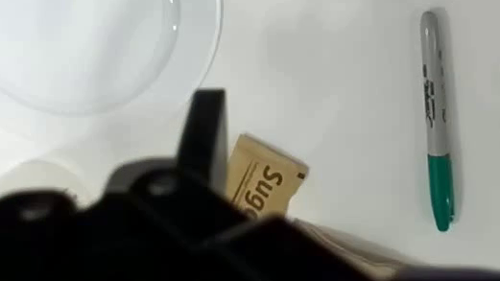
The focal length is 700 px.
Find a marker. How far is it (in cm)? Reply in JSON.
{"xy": [432, 41], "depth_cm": 41.4}
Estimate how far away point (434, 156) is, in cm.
42.6
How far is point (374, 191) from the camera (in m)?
0.442
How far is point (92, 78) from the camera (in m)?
0.438
